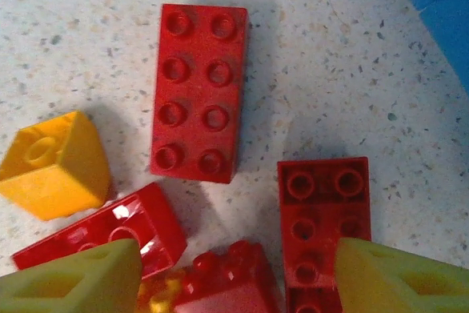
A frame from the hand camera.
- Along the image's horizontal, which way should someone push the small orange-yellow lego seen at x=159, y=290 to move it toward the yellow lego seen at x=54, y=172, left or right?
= left
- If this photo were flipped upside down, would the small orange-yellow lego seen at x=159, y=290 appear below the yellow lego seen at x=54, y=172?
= no
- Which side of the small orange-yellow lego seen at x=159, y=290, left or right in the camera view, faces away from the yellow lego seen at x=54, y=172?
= right
